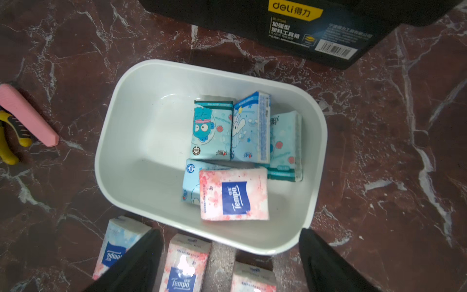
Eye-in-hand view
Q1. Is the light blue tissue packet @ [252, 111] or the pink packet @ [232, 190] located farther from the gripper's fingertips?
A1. the light blue tissue packet

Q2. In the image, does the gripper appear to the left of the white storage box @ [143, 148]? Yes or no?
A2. no

